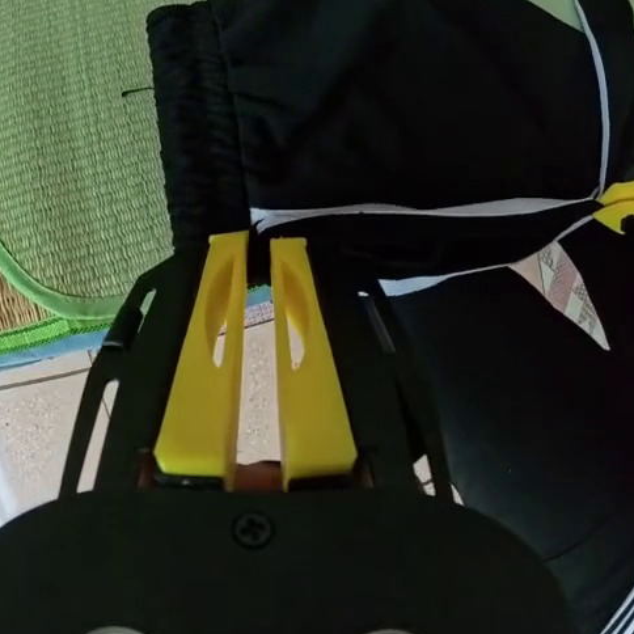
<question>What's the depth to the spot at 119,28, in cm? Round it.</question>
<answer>~21 cm.</answer>
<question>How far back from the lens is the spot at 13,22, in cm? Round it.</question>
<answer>~17 cm.</answer>
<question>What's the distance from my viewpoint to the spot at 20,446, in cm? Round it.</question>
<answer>~74 cm.</answer>
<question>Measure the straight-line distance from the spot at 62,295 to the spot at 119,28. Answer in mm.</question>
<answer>~221 mm.</answer>
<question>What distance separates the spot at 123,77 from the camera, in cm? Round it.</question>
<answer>~21 cm.</answer>
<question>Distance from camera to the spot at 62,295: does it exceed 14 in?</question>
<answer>Nope.</answer>
